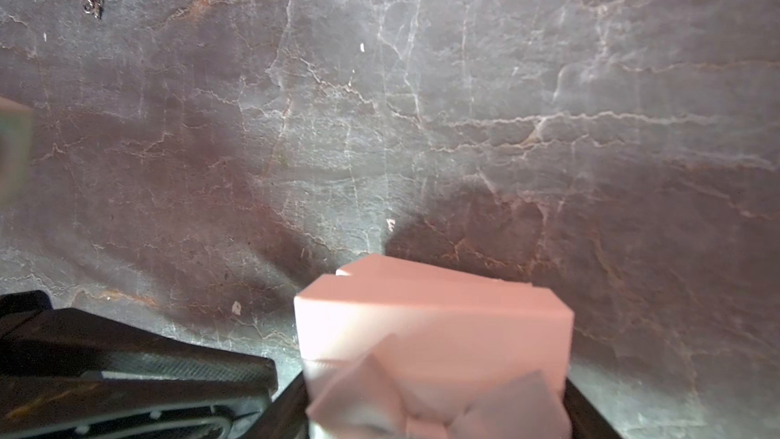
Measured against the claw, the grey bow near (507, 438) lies right.
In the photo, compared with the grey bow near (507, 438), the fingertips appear higher.
